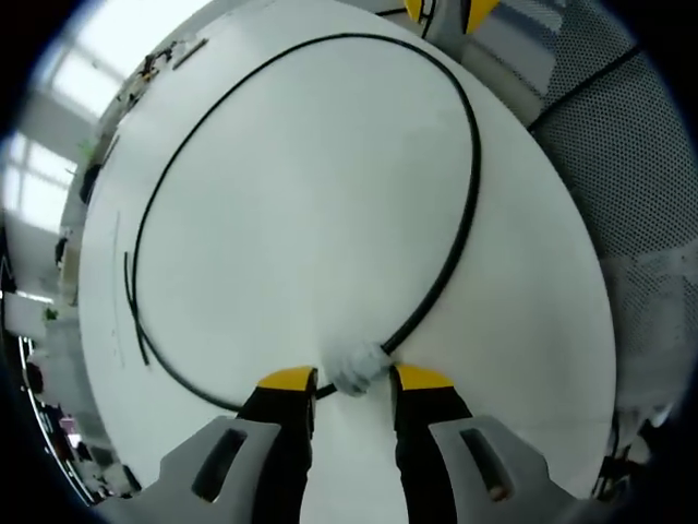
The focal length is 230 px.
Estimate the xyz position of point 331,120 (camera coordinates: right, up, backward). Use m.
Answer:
(-0.018, 0.115, -0.159)

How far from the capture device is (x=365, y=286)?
132 millimetres

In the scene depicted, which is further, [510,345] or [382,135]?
[382,135]

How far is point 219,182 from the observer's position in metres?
0.178

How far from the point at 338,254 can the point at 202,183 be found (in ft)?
0.550

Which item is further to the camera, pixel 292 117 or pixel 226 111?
pixel 226 111

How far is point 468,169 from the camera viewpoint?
0.421 feet

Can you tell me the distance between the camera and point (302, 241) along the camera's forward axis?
0.146 m

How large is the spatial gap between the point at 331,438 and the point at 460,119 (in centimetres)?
24.3

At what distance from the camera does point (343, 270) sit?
13.7 cm

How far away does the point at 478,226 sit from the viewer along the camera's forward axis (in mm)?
122

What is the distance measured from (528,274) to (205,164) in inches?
11.64

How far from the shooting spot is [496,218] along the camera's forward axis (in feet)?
0.392

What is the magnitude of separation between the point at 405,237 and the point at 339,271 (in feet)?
0.143

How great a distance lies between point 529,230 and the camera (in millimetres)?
113

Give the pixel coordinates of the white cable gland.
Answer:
(351, 365)

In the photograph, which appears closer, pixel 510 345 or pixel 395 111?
pixel 510 345

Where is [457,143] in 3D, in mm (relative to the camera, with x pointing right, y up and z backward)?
(72, 83, -132)
